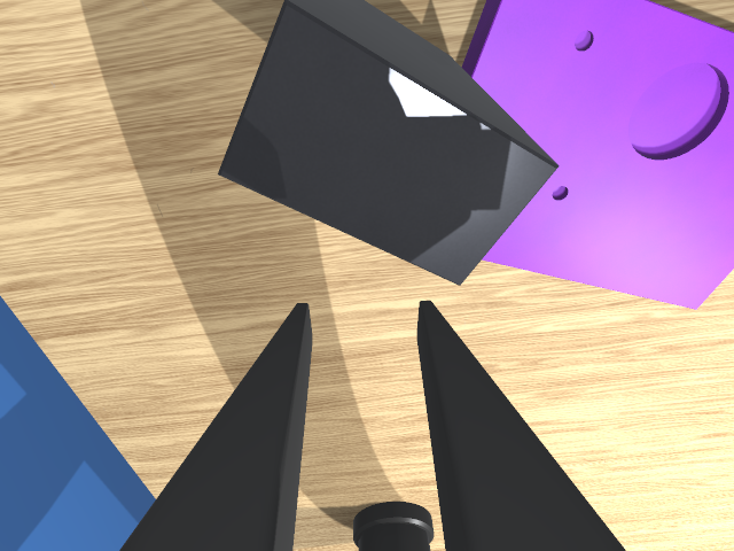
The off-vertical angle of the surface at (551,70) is 90 degrees.
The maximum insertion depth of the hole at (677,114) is 0.6 cm.
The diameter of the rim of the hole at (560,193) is 0.9 cm.
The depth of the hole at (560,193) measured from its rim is 0.4 cm.
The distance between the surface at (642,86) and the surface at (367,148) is 18.8 cm.
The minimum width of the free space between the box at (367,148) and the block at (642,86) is 0.8 cm.
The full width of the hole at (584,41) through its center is 0.9 cm.
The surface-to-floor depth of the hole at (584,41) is 0.3 cm.
